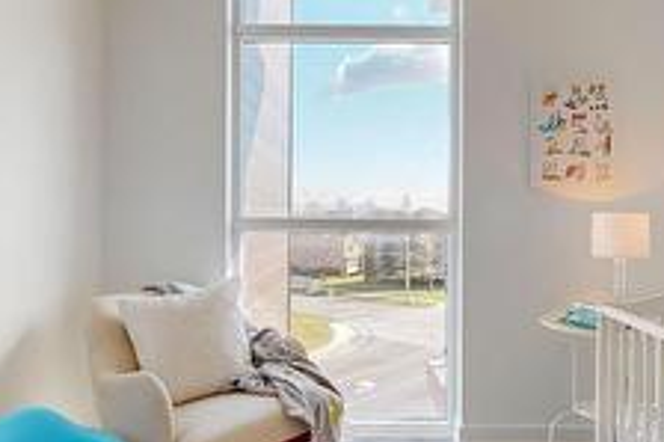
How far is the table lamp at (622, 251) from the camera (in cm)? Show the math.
Endpoints: (620, 211), (620, 300)
Real size ≈ 34.2 cm
Size in pixels = 300 - 211 = 89 px
Focal length ≈ 750 px
Depth = focal length × real size / size in pixels = 750 × 34.2 / 89 = 288.2 cm
